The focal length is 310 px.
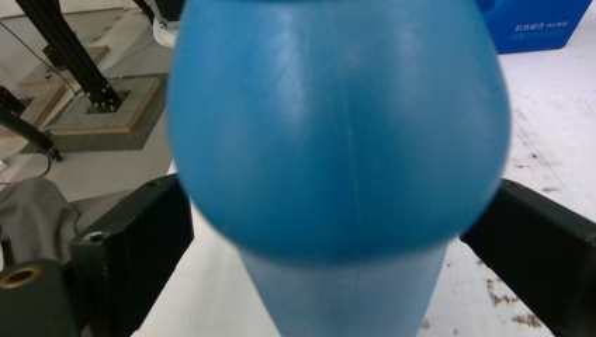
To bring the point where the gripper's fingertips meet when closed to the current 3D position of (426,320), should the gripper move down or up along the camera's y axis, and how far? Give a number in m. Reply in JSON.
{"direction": "down", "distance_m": 0.075}

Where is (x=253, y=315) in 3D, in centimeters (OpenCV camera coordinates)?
(-2.5, 8.5, 17.6)

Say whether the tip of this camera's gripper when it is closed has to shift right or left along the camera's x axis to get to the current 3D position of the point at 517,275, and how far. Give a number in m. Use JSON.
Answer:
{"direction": "right", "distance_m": 0.040}

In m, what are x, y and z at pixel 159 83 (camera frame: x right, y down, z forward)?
(-0.752, -0.462, 1.659)

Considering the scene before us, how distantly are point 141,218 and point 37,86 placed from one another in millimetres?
2275

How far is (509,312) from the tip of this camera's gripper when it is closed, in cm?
13.4

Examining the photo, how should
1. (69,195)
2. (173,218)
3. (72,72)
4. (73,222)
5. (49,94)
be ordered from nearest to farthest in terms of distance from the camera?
(173,218)
(73,222)
(69,195)
(72,72)
(49,94)

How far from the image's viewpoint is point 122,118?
144.2 centimetres

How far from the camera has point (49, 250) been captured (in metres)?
0.306

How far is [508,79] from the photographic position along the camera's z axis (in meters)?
0.290

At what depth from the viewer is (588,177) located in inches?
8.26

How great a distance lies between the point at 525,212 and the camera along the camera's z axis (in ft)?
0.209

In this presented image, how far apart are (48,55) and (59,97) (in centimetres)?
38.6

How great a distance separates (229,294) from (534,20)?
0.363 m

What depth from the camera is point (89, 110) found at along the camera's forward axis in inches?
60.24

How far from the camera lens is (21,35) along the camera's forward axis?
84.45 inches

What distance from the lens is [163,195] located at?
0.259 feet

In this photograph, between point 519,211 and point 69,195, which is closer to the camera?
point 519,211

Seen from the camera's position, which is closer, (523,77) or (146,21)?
(523,77)

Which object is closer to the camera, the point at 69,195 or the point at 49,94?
the point at 69,195

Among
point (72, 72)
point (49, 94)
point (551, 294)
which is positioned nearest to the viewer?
point (551, 294)

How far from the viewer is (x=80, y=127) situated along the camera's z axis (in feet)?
4.730

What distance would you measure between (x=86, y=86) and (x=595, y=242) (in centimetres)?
177.8

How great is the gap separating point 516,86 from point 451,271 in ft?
0.677

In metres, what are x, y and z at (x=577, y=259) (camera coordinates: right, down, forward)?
(0.050, 0.016, 0.054)

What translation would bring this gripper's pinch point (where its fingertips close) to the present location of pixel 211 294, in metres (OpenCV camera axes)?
(-0.062, 0.071, 0.075)
